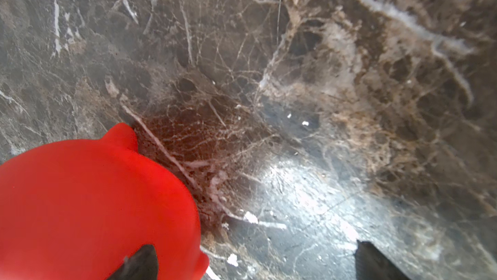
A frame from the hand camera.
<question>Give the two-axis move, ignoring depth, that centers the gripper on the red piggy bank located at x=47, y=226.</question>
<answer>left 3.6 inches, then up 0.3 inches</answer>
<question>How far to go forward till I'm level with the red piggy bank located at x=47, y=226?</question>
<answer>0.3 inches</answer>
